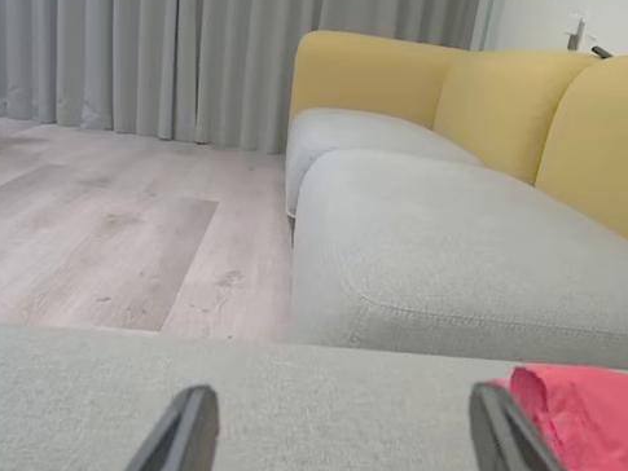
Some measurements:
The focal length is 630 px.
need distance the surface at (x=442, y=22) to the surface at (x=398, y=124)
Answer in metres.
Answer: A string stretched from the surface at (x=442, y=22) to the surface at (x=398, y=124) would measure 1.40 m.
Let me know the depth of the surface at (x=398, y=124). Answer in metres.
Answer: Looking through the camera, the surface at (x=398, y=124) is about 2.46 m away.
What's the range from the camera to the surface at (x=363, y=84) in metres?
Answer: The depth of the surface at (x=363, y=84) is 2.89 m.
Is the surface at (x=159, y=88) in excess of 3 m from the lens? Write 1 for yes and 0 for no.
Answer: 1
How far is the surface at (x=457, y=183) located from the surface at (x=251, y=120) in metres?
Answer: Measured in 3D, the distance from the surface at (x=457, y=183) to the surface at (x=251, y=120) is 2.59 m.
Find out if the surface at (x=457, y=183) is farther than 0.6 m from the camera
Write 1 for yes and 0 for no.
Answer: 1
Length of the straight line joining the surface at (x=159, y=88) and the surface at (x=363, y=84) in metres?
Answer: Measured in 3D, the distance from the surface at (x=159, y=88) to the surface at (x=363, y=84) is 1.28 m.
